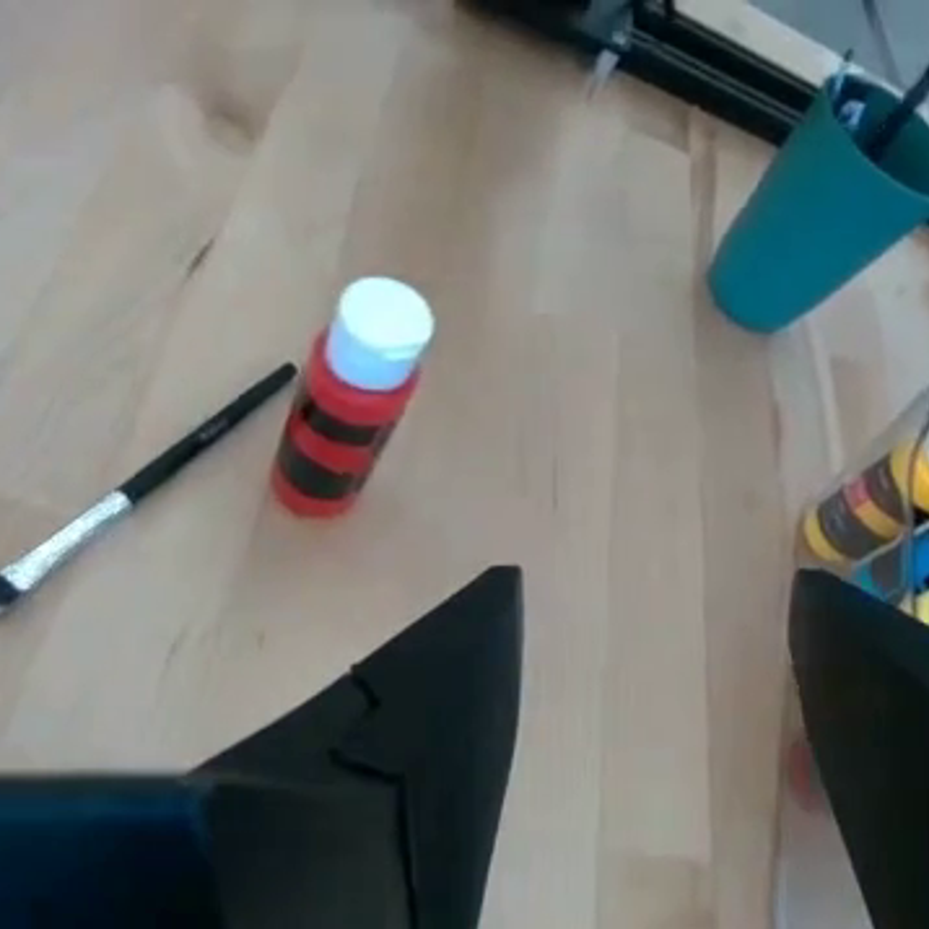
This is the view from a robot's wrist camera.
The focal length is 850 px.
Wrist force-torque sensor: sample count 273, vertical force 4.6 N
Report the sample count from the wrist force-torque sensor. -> 273 samples
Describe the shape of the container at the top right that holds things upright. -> It is a round, tapered cup that is wider at the open rim than at the base.
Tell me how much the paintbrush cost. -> I can't tell the paintbrush's price from a photo.
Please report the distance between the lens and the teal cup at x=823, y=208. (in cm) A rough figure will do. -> 41 cm
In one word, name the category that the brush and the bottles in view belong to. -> Painting
